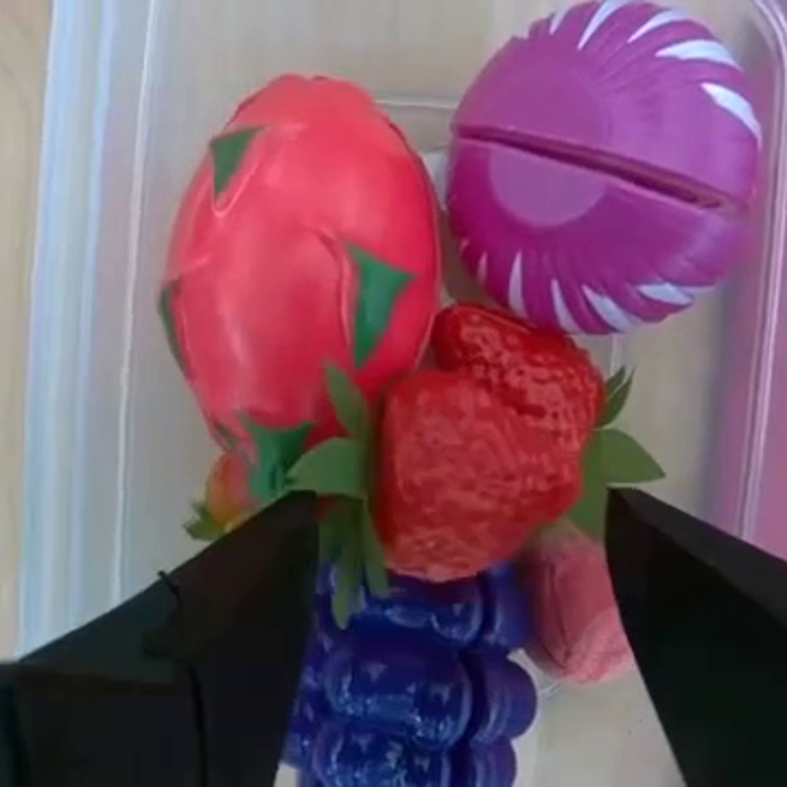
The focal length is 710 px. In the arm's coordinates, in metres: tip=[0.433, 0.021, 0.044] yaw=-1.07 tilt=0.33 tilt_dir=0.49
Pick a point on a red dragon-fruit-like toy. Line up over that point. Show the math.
Red dragon-fruit-like toy: at (291, 241)
Where the gripper would land: (460, 517)
Error right in the image ≈ -0.026 m
Error up in the image ≈ 0.043 m
Image right, in the arm's axes = (cos(yaw), sin(yaw)) = (cos(-1.07), sin(-1.07)) = (0.480, -0.877)
Image up, in the arm's axes = (-sin(yaw), cos(yaw)) = (0.877, 0.480)
Move = error right * image right + error up * image up = -0.026 * (0.480, -0.877) + 0.043 * (0.877, 0.480) = (0.025, 0.043) m
New position = tip + move = (0.433, 0.021) + (0.025, 0.043) = (0.458, 0.064) m
Distance to move = sqrt(0.025^2 + 0.043^2) = 0.050 m
Lined up before the move (within 0.02 m)? 0.050 >= 0.02, so no
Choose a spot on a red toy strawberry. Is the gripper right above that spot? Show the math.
Red toy strawberry: at (471, 455)
Where the gripper would land: (460, 517)
Error right in the image ≈ 0.002 m
Error up in the image ≈ 0.009 m
Image right, in the arm's axes = (cos(yaw), sin(yaw)) = (cos(-1.07), sin(-1.07)) = (0.480, -0.877)
Image up, in the arm's axes = (-sin(yaw), cos(yaw)) = (0.877, 0.480)
Move = error right * image right + error up * image up = 0.002 * (0.480, -0.877) + 0.009 * (0.877, 0.480) = (0.009, 0.003) m
New position = tip + move = (0.433, 0.021) + (0.009, 0.003) = (0.442, 0.024) m
Distance to move = sqrt(0.009^2 + 0.003^2) = 0.009 m
Lined up (within 0.02 m)? 0.009 < 0.02, so yes
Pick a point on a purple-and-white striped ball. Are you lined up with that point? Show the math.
Purple-and-white striped ball: at (604, 162)
Where the gripper would land: (460, 517)
Error right in the image ≈ 0.023 m
Error up in the image ≈ 0.056 m
Image right, in the arm's axes = (cos(yaw), sin(yaw)) = (cos(-1.07), sin(-1.07)) = (0.480, -0.877)
Image up, in the arm's axes = (-sin(yaw), cos(yaw)) = (0.877, 0.480)
Move = error right * image right + error up * image up = 0.023 * (0.480, -0.877) + 0.056 * (0.877, 0.480) = (0.060, 0.007) m
New position = tip + move = (0.433, 0.021) + (0.060, 0.007) = (0.493, 0.028) m
Distance to move = sqrt(0.060^2 + 0.007^2) = 0.060 m
Lined up (within 0.02 m)? 0.060 >= 0.02, so no
